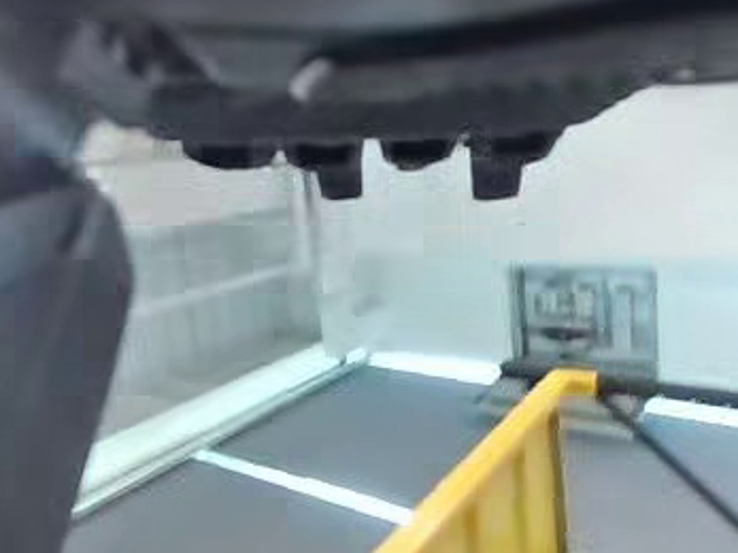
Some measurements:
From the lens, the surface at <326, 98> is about seven centimetres away.
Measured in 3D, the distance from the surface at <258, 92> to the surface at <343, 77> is one centimetre.
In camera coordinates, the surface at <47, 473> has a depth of seven centimetres.
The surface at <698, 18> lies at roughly six centimetres from the camera.
